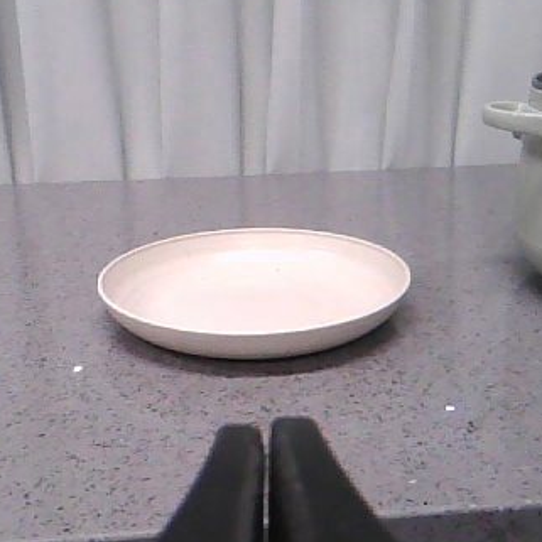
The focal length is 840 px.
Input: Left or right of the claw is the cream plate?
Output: left
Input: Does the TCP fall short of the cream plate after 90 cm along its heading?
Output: No
